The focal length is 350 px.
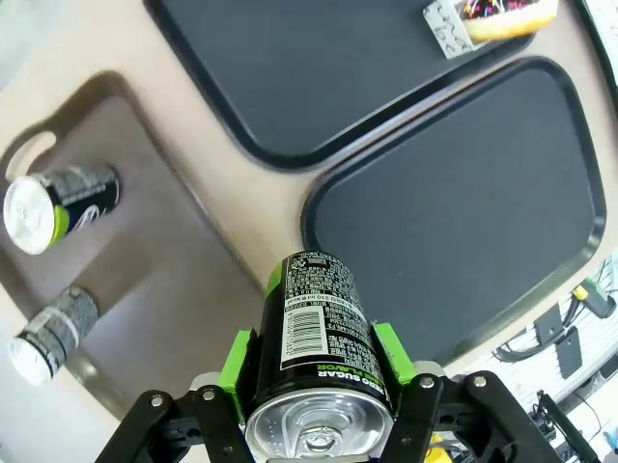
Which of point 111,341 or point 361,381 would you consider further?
point 111,341

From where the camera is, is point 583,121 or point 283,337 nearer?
point 283,337

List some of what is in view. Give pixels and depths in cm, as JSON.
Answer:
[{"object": "can", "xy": [314, 337], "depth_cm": 11.7}]

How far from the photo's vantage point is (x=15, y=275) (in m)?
0.308

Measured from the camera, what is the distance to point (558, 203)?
334mm

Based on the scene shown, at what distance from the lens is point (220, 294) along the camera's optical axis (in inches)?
13.32

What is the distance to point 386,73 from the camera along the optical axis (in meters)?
0.275

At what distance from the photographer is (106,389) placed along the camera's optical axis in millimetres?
372

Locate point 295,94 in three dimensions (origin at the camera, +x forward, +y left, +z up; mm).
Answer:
(277, 17, 132)

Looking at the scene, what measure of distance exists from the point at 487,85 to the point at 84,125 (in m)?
0.388

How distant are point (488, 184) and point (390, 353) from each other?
10.50 inches

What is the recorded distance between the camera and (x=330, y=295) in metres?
0.144

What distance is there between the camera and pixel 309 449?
10.3cm

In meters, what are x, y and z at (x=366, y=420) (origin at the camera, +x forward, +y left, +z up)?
(0.100, -0.016, -0.054)

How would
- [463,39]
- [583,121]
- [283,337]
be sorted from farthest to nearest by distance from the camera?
[583,121]
[463,39]
[283,337]

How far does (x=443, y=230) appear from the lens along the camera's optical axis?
334mm

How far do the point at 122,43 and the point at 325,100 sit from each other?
0.649 feet

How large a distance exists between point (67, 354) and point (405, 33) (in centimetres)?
42.9
